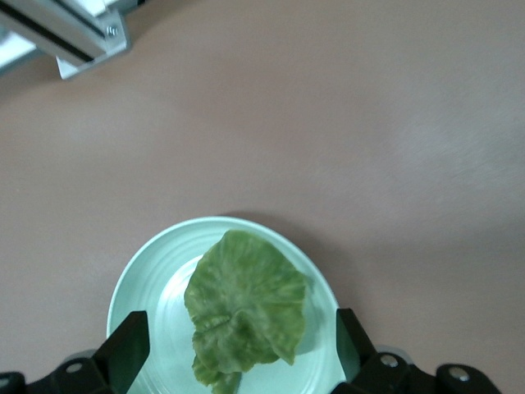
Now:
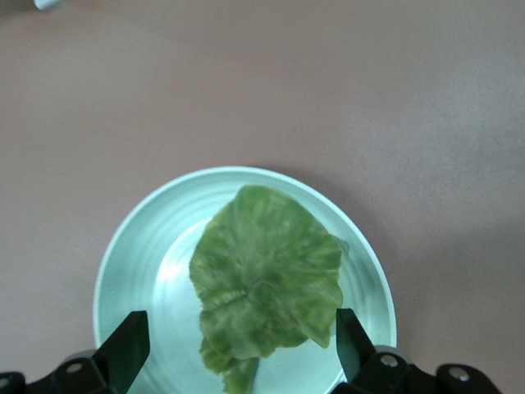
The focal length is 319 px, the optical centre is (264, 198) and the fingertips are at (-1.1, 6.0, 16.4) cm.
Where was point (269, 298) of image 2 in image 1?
[247, 324]
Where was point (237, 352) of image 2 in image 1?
[223, 367]
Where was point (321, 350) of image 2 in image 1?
[290, 367]
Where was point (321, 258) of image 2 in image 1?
[289, 292]
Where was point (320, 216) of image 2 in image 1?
[289, 256]
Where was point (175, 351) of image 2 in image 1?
[173, 365]
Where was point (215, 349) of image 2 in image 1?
[204, 364]
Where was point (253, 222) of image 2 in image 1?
[235, 261]
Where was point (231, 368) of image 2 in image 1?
[218, 381]
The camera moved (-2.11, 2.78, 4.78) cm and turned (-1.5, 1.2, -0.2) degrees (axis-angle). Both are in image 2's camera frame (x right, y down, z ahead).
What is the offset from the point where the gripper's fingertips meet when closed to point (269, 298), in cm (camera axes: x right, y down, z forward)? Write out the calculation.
Match in image 1: (247, 324)
Lens distortion: small
Without the rotation = (247, 324) rotated by (1.5, -1.2, 0.2) degrees = (240, 315)
Disparity in x = 240 - 269 = -29 px
Pixels from centre = 240 - 264 = -24 px
Depth = (focal length · move right - pixels from centre · move ahead) / disparity = (319 · (-2.11) - (-24) · 4.78) / (-29) = (-673.09 - (-114.72)) / (-29) = -558.37 / (-29) = 19.3 cm
Right of the camera = (x - centre x) · depth / focal length = (269 - 264) · 19.3 / 319 = 0.3 cm
Down from the camera = (y - centre y) · depth / focal length = (298 - 198) · 19.3 / 319 = 6.1 cm
Offset = (right, down, depth) - fingertips = (0.3, 6.1, 19.3) - (-1.1, 6.0, 16.4) = (1.4, 0.1, 2.9) cm
Between the fingers? no
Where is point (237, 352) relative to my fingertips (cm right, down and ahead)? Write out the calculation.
Match in image 1: (223, 367)
Lens distortion: small
Without the rotation = (223, 367) rotated by (1.5, -1.2, 0.2) degrees = (216, 357)
Disparity in x = 216 - 237 = -21 px
Pixels from centre = 216 - 264 = -48 px
Depth = (focal length · move right - pixels from centre · move ahead) / disparity = (319 · (-2.11) - (-48) · 4.78) / (-21) = (-673.09 - (-229.44)) / (-21) = -443.65 / (-21) = 21.1 cm
Right of the camera = (x - centre x) · depth / focal length = (237 - 264) · 21.1 / 319 = -1.8 cm
Down from the camera = (y - centre y) · depth / focal length = (352 - 198) · 21.1 / 319 = 10.2 cm
Offset = (right, down, depth) - fingertips = (-1.8, 10.2, 21.1) - (-1.1, 6.0, 16.4) = (-0.7, 4.2, 4.7) cm
Between the fingers? no
